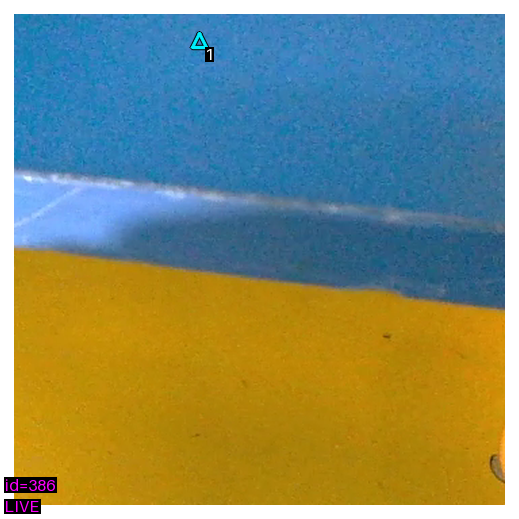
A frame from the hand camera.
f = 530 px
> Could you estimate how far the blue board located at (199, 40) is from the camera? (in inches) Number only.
2.8
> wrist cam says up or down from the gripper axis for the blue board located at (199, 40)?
up
